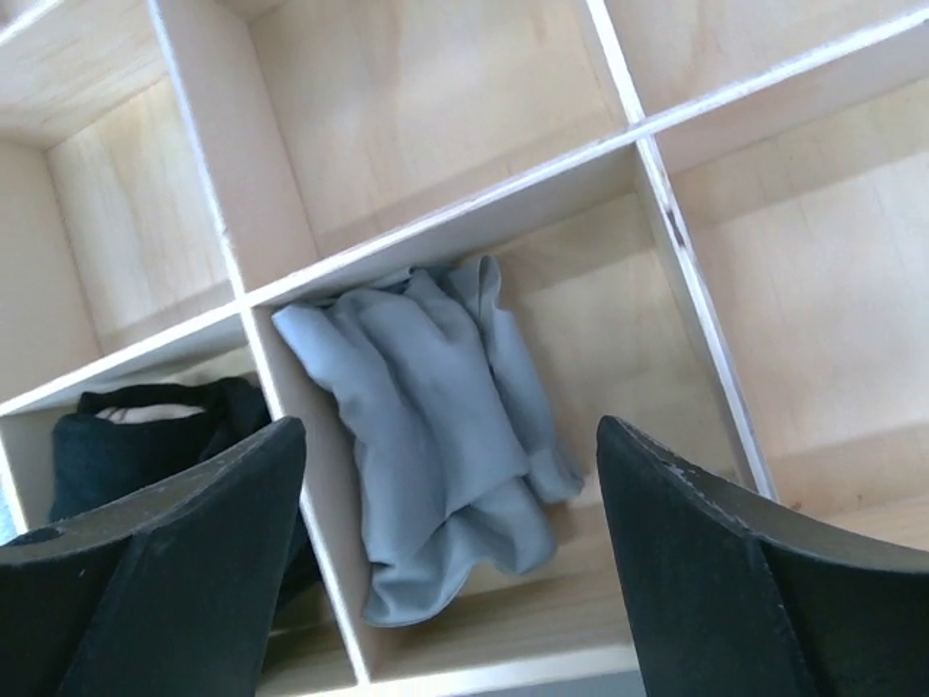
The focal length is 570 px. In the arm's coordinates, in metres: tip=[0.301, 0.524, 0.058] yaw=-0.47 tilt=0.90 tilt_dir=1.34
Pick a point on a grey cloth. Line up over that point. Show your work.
Grey cloth: pixel (424, 362)
Spot straight below the gripper: (458, 426)
Gap right in the image ≈ -0.009 m
Gap up in the image ≈ 0.018 m
Image right, in the arm's axes = (cos(yaw), sin(yaw)) = (cos(-0.47), sin(-0.47)) = (0.892, -0.453)
Image up, in the arm's axes = (-sin(yaw), cos(yaw)) = (0.453, 0.892)
Move = gap right * image right + gap up * image up = -0.009 * (0.892, -0.453) + 0.018 * (0.453, 0.892) = (0.000, 0.020) m
New position = tip + move = (0.301, 0.524) + (0.000, 0.020) = (0.301, 0.544) m
Distance to move = sqrt(0.000^2 + 0.020^2) = 0.02000 m
Lined up already (within 0.02 m)? 0.02000 >= 0.02, so no
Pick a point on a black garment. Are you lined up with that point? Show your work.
Black garment: pixel (108, 461)
Spot straight below the gripper: (458, 426)
Gap right in the image ≈ -0.099 m
Gap up in the image ≈ -0.011 m
Image right, in the arm's axes = (cos(yaw), sin(yaw)) = (cos(-0.47), sin(-0.47)) = (0.892, -0.453)
Image up, in the arm's axes = (-sin(yaw), cos(yaw)) = (0.453, 0.892)
Move = gap right * image right + gap up * image up = -0.099 * (0.892, -0.453) + (-0.011) * (0.453, 0.892) = (-0.093, 0.035) m
New position = tip + move = (0.301, 0.524) + (-0.093, 0.035) = (0.208, 0.559) m
Distance to move = sqrt((-0.093)^2 + 0.035^2) = 0.099 m
Lined up (within 0.02 m)? 0.099 >= 0.02, so no
